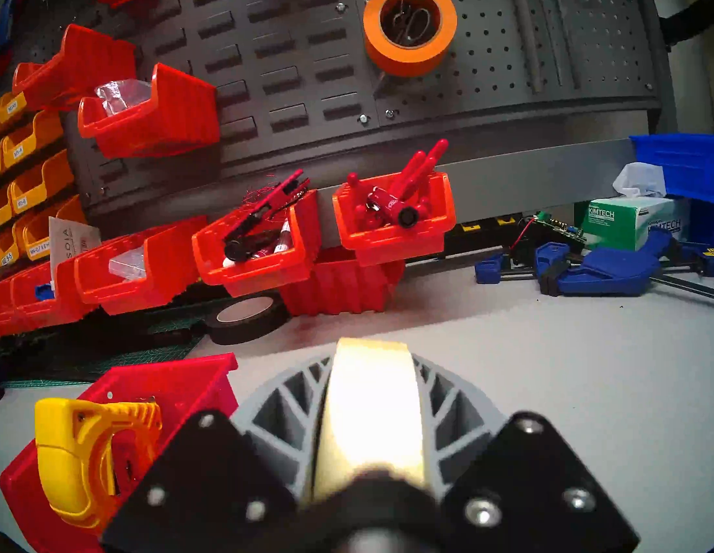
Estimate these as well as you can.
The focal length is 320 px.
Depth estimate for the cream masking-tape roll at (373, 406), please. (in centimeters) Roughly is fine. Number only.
9
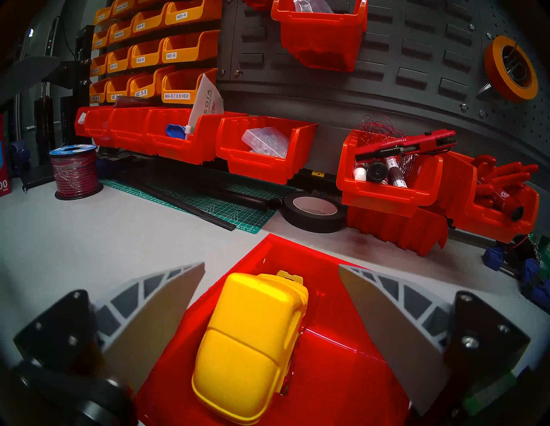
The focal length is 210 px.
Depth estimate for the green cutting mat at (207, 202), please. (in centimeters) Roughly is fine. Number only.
38
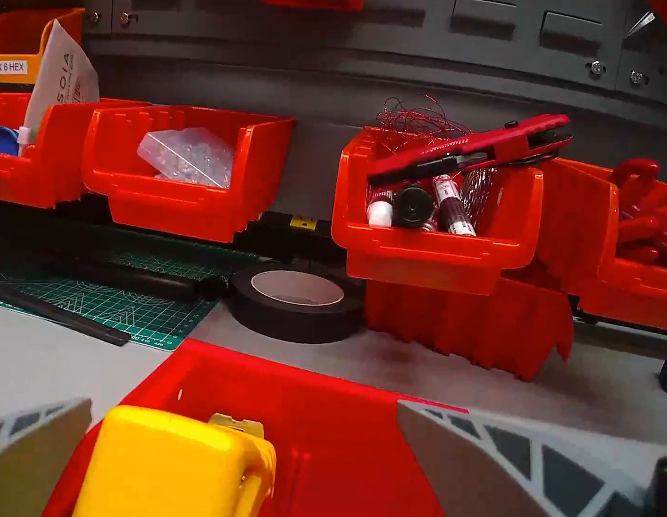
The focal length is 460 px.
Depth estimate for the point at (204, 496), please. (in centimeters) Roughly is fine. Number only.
8
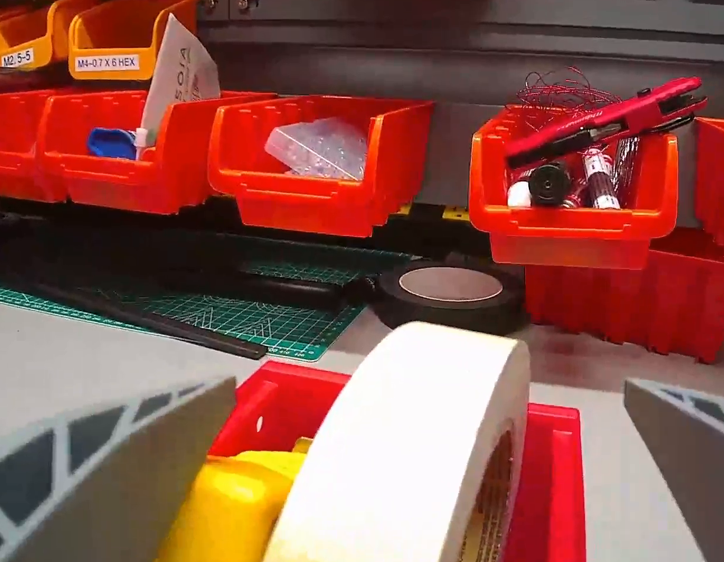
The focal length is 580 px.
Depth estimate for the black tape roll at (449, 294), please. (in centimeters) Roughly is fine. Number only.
42
